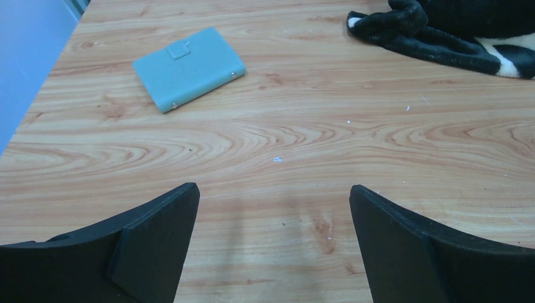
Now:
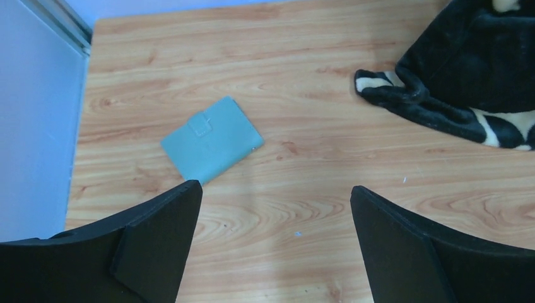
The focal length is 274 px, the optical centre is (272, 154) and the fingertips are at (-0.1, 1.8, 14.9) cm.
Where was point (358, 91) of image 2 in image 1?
[350, 27]
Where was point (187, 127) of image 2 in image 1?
[163, 50]
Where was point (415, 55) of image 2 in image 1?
out of view
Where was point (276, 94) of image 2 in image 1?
[264, 36]
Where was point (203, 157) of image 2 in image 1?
[176, 80]
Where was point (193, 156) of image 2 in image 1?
[166, 78]
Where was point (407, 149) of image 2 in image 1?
[409, 80]
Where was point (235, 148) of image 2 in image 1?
[212, 72]
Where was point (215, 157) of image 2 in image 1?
[190, 80]
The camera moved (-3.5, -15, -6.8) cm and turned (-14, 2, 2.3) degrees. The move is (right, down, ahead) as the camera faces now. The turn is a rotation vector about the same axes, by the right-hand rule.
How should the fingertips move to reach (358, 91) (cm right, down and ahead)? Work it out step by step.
In image 1: (350, 27)
Lens distortion: small
Corrected for the turn = (350, 27) rotated by (14, -2, -2.3) degrees = (344, -68)
Shift in y = -68 − 91 = -159 px
Pixels from centre = -68 − 154 = -222 px
Depth = (focal length × move down − pixels from centre × move ahead) / shift = (274 × (-15) − (-222) × (-6.8)) / (-159) = (-4110 − 1509.6) / (-159) = -5619.6 / (-159) = 35.3 cm
Right of the camera = (x − centre x) × depth / focal length = (358 − 272) × 35.3 / 274 = 11.1 cm
Down from the camera = (y − centre y) × depth / focal length = (91 − 154) × 35.3 / 274 = -8.1 cm
From the fingertips = (right, down, depth) − fingertips = (11.1, -8.1, 35.3) − (-0.1, 1.8, 14.9) = (11.2, -9.9, 20.4) cm
Between the fingers? no
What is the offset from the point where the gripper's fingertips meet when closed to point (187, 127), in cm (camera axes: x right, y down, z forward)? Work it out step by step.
In image 1: (163, 50)
Lens distortion: small
Corrected for the turn = (163, 50) rotated by (14, -2, -2.3) degrees = (130, -33)
Shift in y = -33 − 127 = -160 px
Pixels from centre = -33 − 154 = -187 px
Depth = (focal length × move down − pixels from centre × move ahead) / shift = (274 × (-15) − (-187) × (-6.8)) / (-160) = (-4110 − 1271.6) / (-160) = -5381.6 / (-160) = 33.6 cm
Right of the camera = (x − centre x) × depth / focal length = (187 − 272) × 33.6 / 274 = -10.4 cm
Down from the camera = (y − centre y) × depth / focal length = (127 − 154) × 33.6 / 274 = -3.3 cm
From the fingertips = (right, down, depth) − fingertips = (-10.4, -3.3, 33.6) − (-0.1, 1.8, 14.9) = (-10.3, -5.1, 18.7) cm
Between the fingers? no
